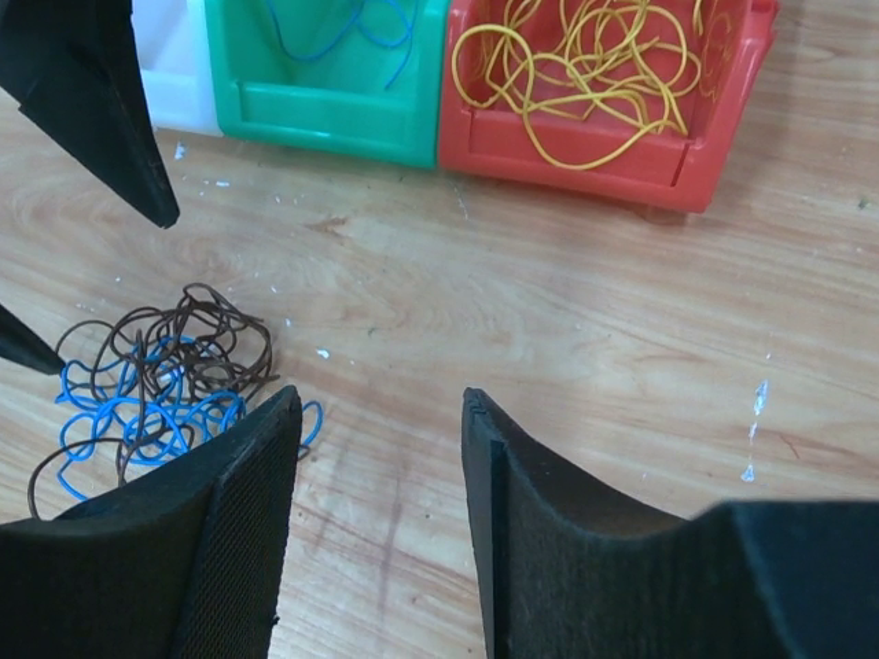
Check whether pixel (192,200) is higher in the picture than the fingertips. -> yes
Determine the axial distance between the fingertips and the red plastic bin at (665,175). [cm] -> 12.5
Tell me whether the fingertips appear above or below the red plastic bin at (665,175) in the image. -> below
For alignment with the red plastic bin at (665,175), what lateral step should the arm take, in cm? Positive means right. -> 11.3
